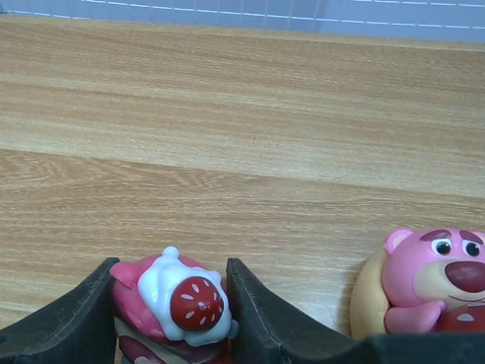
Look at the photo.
- I need to line up with the small pink toy @ (441,275). How far sideways? Roughly is fine. Answer in a sentence.
- For the fingers to line up with the small pink toy @ (441,275), the hand should shift 8 centimeters to the right.
- The red strawberry @ (195,300) within 9.5 centimeters of the fingers' ends?
- Yes.
